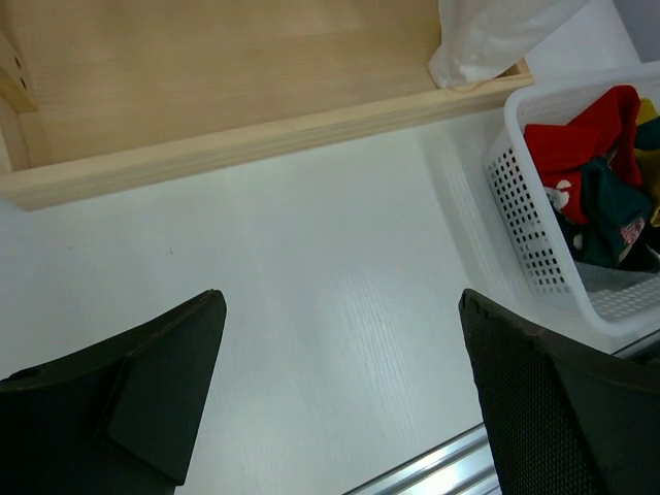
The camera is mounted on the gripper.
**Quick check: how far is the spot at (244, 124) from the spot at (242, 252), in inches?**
5.5 inches

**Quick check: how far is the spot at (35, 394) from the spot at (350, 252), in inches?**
15.0 inches

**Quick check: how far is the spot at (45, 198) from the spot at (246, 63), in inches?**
9.6 inches

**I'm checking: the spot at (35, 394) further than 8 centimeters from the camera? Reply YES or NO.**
NO

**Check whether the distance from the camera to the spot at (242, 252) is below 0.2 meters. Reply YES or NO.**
NO

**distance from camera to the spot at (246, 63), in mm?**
Around 446 millimeters.

